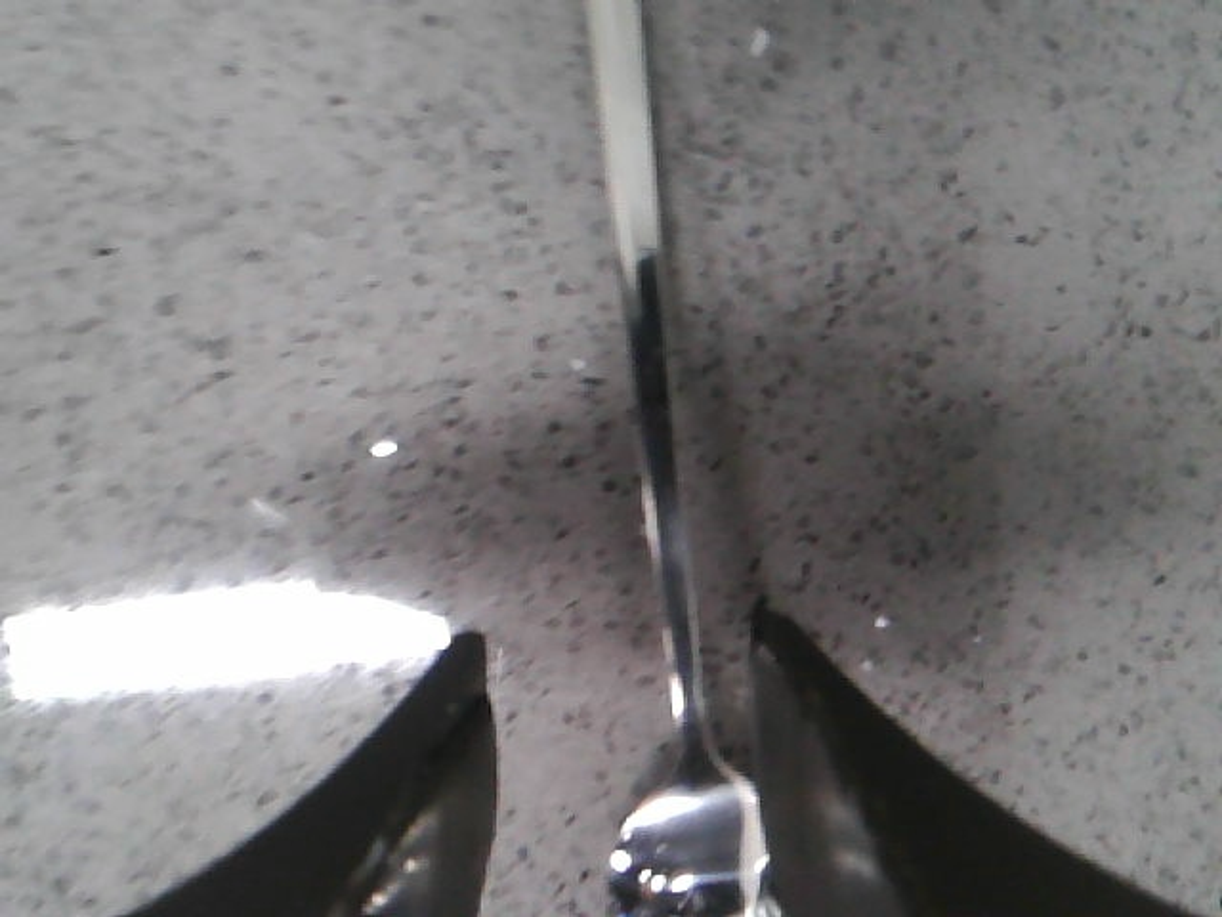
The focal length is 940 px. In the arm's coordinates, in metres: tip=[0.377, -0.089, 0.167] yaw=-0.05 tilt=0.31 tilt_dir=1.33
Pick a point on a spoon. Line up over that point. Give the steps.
Spoon: at (650, 440)
Spot straight below the gripper: (607, 592)
Error right in the picture ≈ 0.009 m
Error up in the picture ≈ 0.027 m
Picture right, in the arm's axes = (cos(yaw), sin(yaw)) = (cos(-0.05), sin(-0.05)) = (0.999, -0.050)
Picture up, in the arm's axes = (-sin(yaw), cos(yaw)) = (0.050, 0.999)
Move = error right × picture right + error up × picture up = 0.009 × (0.999, -0.050) + 0.027 × (0.050, 0.999) = (0.010, 0.027) m
Target = tip + move = (0.377, -0.089) + (0.010, 0.027) = (0.387, -0.062) m
Distance to move = √(0.010² + 0.027²) = 0.029 m
Lined up before moving (within 0.02 m)? 0.029 ≥ 0.02, so no
